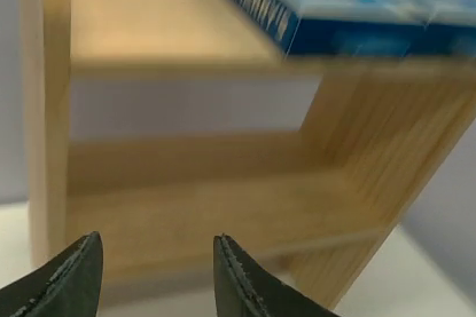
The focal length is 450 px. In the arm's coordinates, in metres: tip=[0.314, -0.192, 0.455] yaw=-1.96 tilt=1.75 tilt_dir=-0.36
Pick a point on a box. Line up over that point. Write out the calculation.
Box: at (318, 5)
Going straight down, the gripper lands: below the picture
Gap right in the picture ≈ 0.091 m
Gap up in the picture ≈ 0.197 m
Picture right, in the arm's axes = (cos(yaw), sin(yaw)) = (cos(-1.96), sin(-1.96)) = (-0.379, -0.925)
Picture up, in the arm's axes = (-sin(yaw), cos(yaw)) = (0.925, -0.379)
Move = gap right · picture right + gap up · picture up = 0.091 · (-0.379, -0.925) + 0.197 · (0.925, -0.379) = (0.148, -0.159) m
Target = tip + move = (0.314, -0.192) + (0.148, -0.159) = (0.462, -0.351) m
Distance to move = √(0.148² + (-0.159)²) = 0.217 m
Lined up already (within 0.02 m)? 0.217 ≥ 0.02, so no
